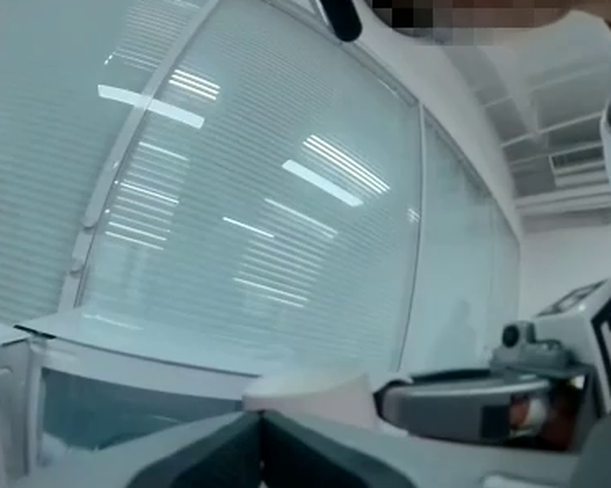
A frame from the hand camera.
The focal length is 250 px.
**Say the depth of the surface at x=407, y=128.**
around 47.2 inches

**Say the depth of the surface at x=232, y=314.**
around 22.1 inches

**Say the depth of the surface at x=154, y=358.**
around 7.3 inches

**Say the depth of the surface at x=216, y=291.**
around 21.6 inches

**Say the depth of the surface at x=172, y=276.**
around 19.5 inches

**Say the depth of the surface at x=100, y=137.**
around 17.3 inches

